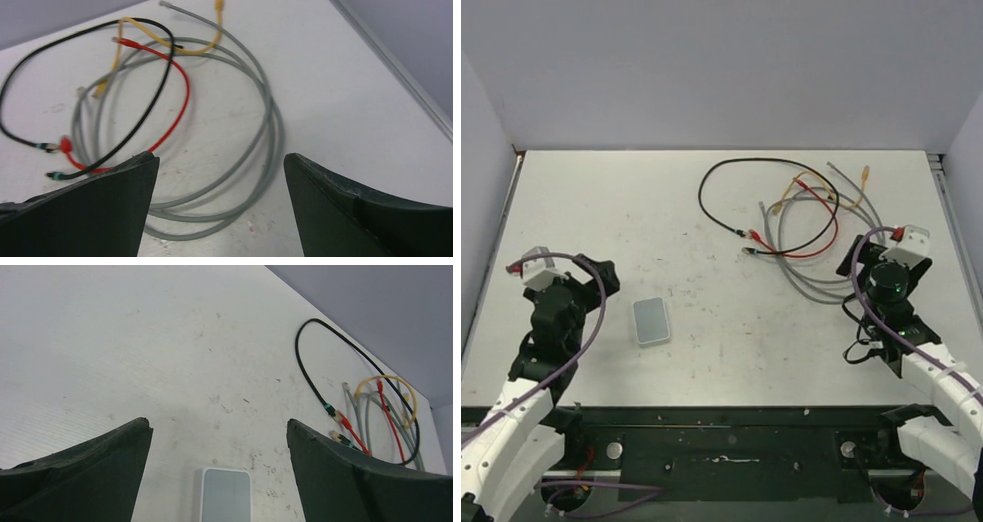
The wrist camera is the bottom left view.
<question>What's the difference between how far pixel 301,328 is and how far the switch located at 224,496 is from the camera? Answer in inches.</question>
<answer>Approximately 9.7 inches.</answer>
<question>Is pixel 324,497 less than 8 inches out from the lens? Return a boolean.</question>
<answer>True</answer>
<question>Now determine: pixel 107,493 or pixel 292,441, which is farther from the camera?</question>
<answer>Pixel 292,441.</answer>
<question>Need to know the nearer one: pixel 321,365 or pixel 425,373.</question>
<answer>Pixel 321,365.</answer>
